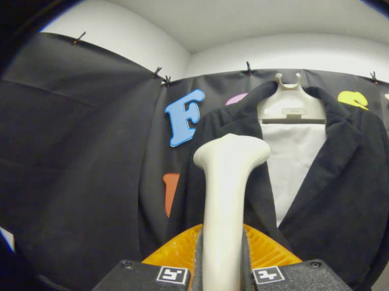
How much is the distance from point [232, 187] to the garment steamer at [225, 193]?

9 mm.

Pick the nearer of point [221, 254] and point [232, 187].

Point [221, 254].

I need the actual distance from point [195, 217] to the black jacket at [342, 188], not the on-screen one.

236 mm.

